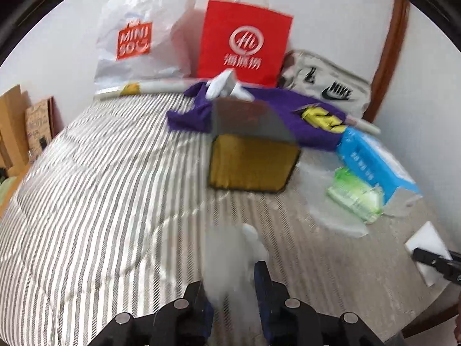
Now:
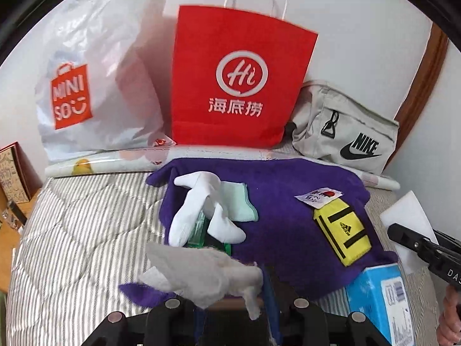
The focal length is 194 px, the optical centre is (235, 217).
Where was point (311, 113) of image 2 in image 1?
[295, 69]
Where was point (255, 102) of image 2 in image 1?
[255, 58]
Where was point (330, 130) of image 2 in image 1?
[310, 79]
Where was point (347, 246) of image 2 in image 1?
[330, 128]
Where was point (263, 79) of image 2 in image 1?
[260, 44]
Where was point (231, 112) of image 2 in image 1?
[239, 64]
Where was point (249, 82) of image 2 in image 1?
[251, 45]
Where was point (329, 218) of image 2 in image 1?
[314, 114]
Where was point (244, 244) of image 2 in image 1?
hidden
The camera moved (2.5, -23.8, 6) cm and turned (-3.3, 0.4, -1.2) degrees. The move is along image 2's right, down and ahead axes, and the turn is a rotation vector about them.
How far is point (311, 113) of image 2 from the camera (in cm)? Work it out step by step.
Same point in image 1: (295, 69)
Lens distortion: too large to triangulate
Estimated depth ≈ 34.3 cm
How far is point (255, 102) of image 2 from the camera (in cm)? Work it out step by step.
Same point in image 1: (255, 58)
Lens distortion: too large to triangulate
Estimated depth ≈ 29.9 cm
